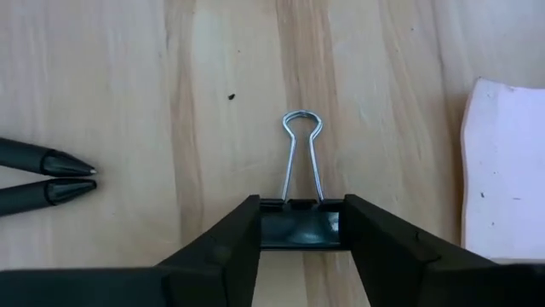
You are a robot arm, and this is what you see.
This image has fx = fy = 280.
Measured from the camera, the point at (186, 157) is 3.9 inches away.
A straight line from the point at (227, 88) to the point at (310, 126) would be 1.3 inches long.
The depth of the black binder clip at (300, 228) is 3.9 inches.
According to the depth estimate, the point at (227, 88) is 4.0 inches from the camera.
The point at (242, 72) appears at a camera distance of 4.0 inches.
